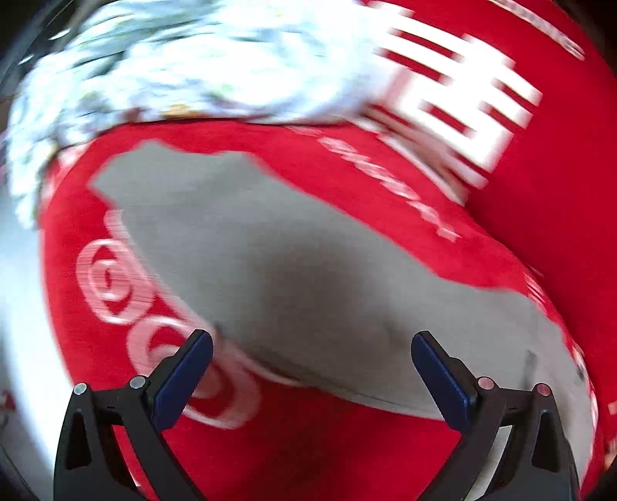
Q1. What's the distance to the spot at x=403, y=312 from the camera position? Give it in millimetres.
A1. 161

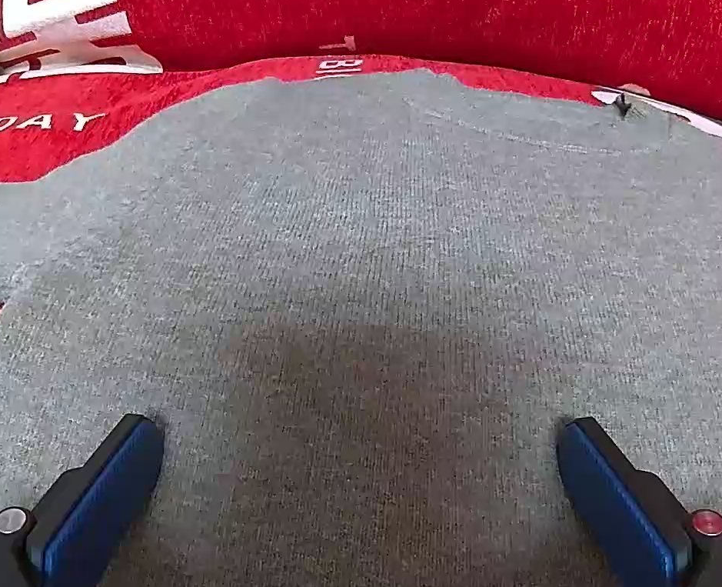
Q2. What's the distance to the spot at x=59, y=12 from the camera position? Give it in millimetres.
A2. 316

